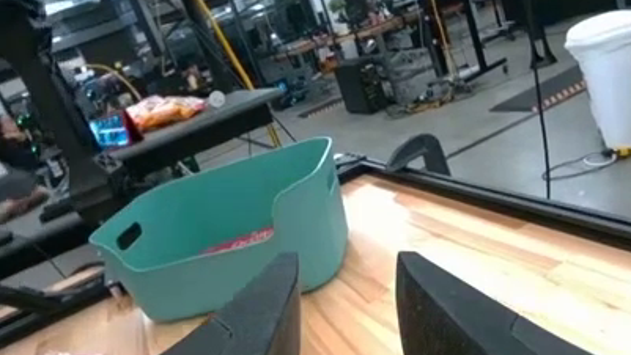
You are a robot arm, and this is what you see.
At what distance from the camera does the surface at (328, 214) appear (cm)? ~51.8 centimeters
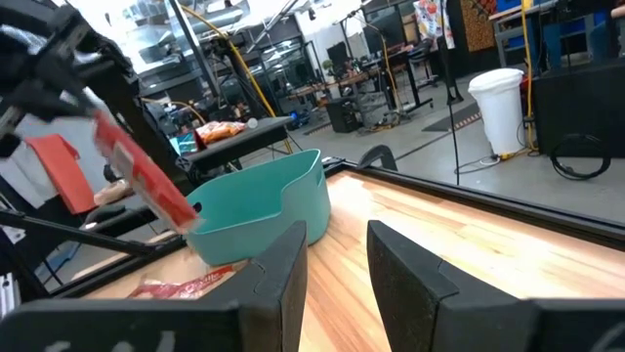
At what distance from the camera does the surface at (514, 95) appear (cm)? ~221.2 centimeters
